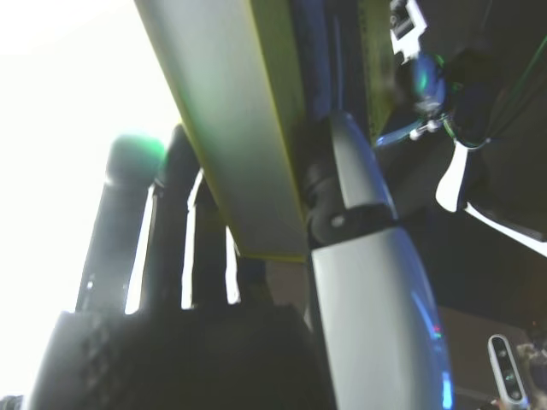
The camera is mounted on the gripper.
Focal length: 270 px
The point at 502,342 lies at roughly 0.323 m from the camera.
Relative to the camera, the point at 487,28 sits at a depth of 0.409 m.
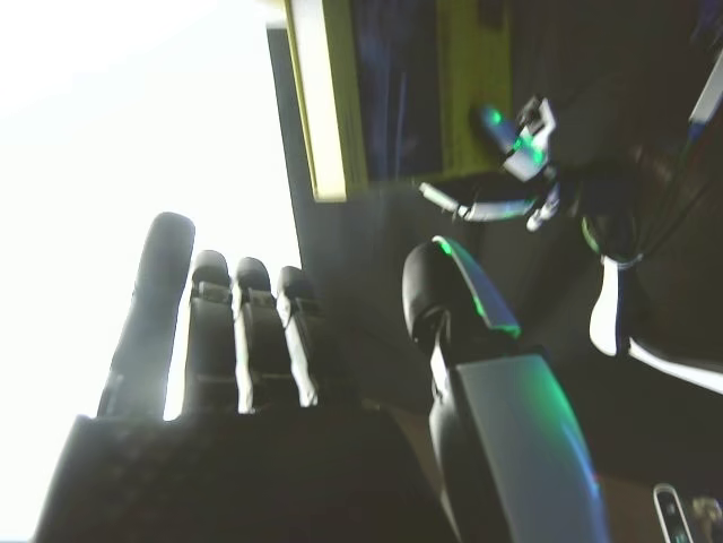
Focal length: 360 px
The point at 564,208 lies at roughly 0.357 m from the camera.
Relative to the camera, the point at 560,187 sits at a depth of 0.347 m.
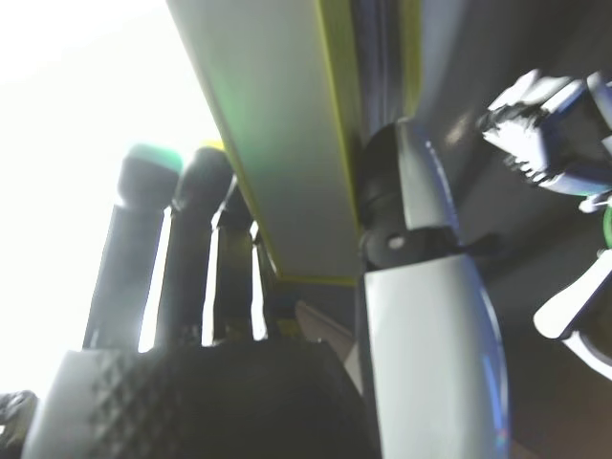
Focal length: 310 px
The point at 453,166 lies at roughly 0.579 m from the camera.
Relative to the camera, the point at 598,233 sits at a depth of 0.450 m.
